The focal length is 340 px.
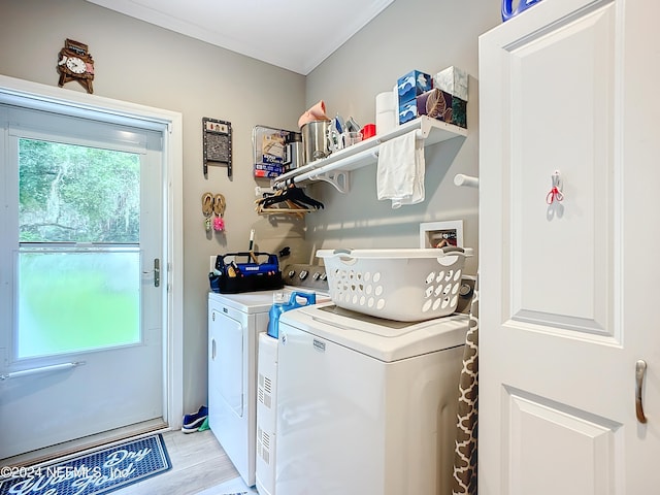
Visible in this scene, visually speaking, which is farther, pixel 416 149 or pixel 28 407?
pixel 28 407

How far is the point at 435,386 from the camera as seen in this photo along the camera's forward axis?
1003 mm

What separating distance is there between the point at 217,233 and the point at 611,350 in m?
2.21

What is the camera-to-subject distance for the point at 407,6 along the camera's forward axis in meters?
1.85

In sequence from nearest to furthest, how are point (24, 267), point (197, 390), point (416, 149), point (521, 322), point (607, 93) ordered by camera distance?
point (607, 93)
point (521, 322)
point (416, 149)
point (24, 267)
point (197, 390)

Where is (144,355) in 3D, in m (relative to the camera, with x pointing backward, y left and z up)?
(-2.29, 1.26, -0.73)

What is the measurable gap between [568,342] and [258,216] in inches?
84.2

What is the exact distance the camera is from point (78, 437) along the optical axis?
6.83 feet

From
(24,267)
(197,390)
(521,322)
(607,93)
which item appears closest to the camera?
(607,93)

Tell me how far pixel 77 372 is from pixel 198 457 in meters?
0.92

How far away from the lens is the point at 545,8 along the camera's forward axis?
0.80 metres

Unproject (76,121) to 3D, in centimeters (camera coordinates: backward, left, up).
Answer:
(-207, 156, 78)

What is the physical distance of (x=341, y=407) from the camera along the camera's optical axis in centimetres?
102

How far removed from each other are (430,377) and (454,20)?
1.62m

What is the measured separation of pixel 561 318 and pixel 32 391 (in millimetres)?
2639

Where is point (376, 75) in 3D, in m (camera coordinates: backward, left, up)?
(-2.07, -0.29, 1.06)

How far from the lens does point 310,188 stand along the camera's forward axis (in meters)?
2.66

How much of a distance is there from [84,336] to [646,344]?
2.61m

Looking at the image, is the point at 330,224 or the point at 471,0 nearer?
the point at 471,0

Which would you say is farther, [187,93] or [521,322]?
[187,93]

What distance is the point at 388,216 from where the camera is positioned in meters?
1.98

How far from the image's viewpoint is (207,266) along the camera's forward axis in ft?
7.72

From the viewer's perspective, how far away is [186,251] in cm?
227
